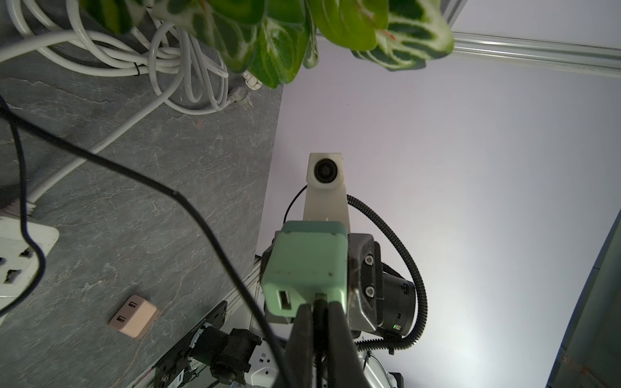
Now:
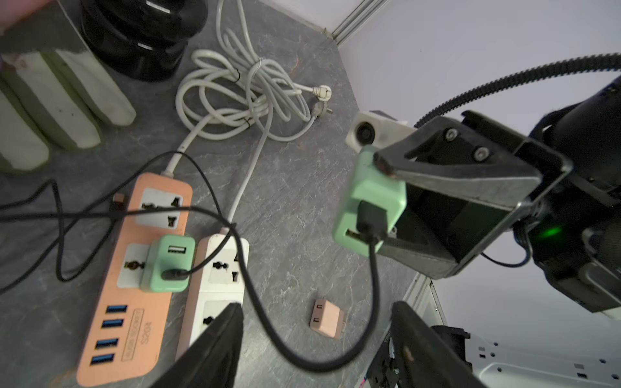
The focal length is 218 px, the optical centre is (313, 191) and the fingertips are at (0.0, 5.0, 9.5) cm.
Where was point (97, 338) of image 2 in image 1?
out of view
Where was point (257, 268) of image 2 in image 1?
[60, 256]
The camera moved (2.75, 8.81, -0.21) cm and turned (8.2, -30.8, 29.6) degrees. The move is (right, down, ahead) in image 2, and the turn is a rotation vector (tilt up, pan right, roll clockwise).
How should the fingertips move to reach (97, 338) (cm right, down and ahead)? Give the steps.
In image 1: out of view, so can't triangulate
Depth ~ 16.2 cm
Right of the camera ~ -16.1 cm
Down from the camera ~ 10.3 cm
From the fingertips = (right, down, depth) - fingertips = (-16.1, 10.3, 16.2) - (0.0, 5.0, 9.5) = (-16.1, 5.3, 6.7) cm
Between the fingers? no
